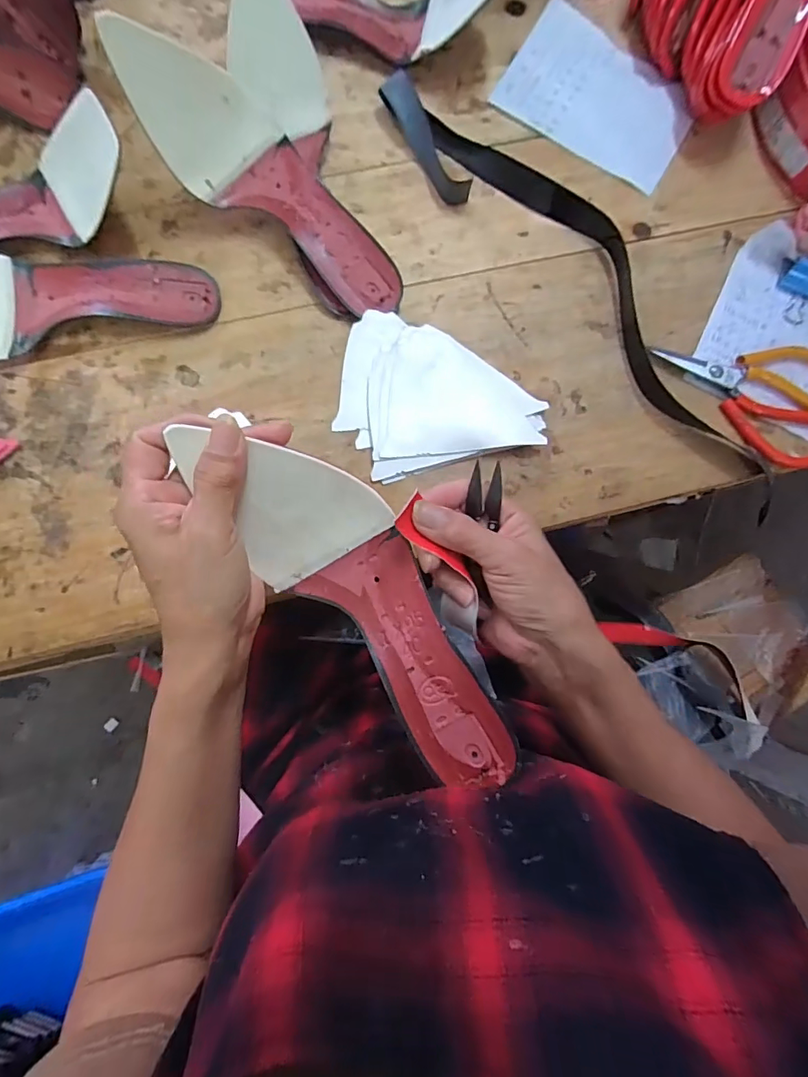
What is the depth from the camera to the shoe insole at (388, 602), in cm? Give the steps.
Opposite edges: (181, 424), (502, 784)
Actual size across the line of sight ~ 29.0 cm
Size in the image = sqrt((502 - 181)**2 + (784 - 424)**2) = 482 px
Focal length ~ 480 px
Depth = focal length * actual size / size in the image = 480 * 29.0 / 482 = 28.9 cm
